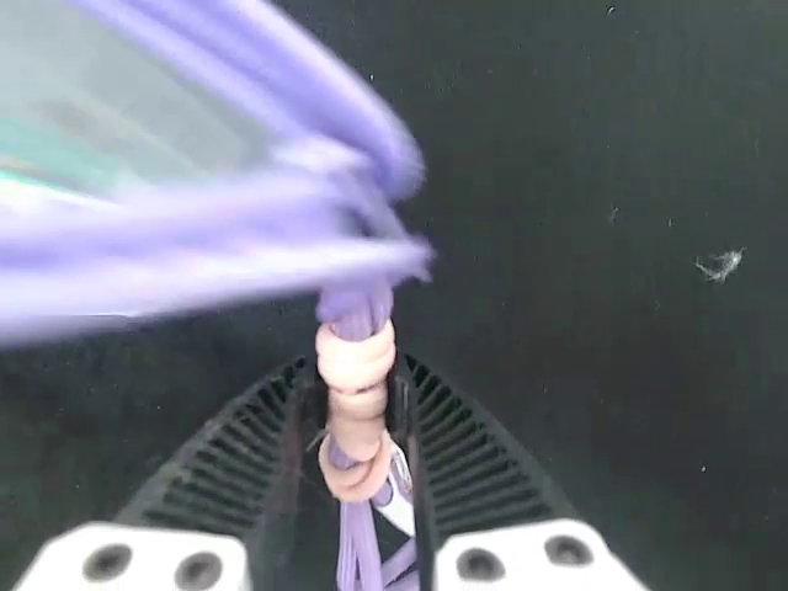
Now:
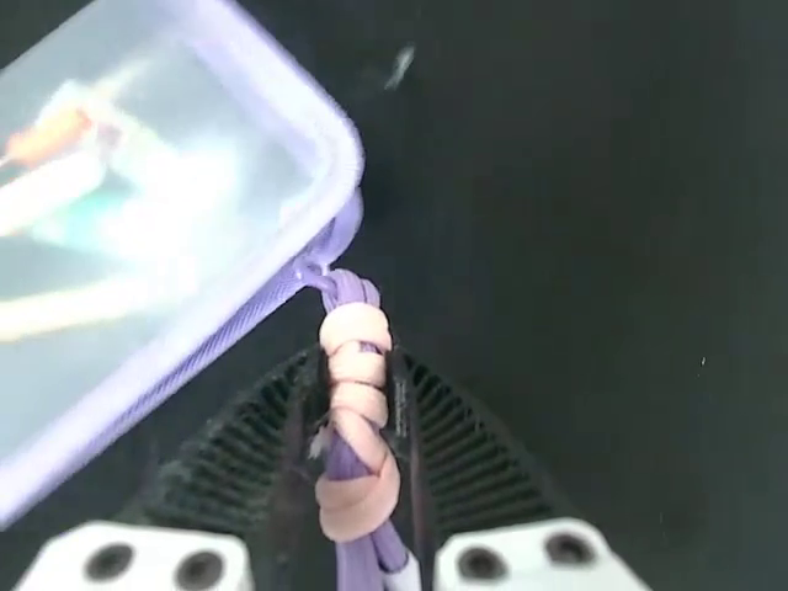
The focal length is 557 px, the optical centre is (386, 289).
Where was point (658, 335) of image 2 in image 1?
out of view
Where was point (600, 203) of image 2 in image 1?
out of view
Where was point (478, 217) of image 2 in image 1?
out of view
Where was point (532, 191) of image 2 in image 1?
out of view
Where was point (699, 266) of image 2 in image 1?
out of view
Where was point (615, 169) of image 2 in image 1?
out of view
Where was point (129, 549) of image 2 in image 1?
on the gripper
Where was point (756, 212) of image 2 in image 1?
out of view
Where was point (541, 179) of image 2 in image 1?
out of view
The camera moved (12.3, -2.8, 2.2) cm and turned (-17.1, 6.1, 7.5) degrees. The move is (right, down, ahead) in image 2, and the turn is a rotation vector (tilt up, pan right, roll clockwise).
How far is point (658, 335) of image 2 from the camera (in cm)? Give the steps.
Same point in image 1: out of view, so can't triangulate
Depth by eye ≈ 26.9 cm
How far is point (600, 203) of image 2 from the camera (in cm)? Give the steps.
Same point in image 1: out of view, so can't triangulate
Depth by eye ≈ 25.9 cm
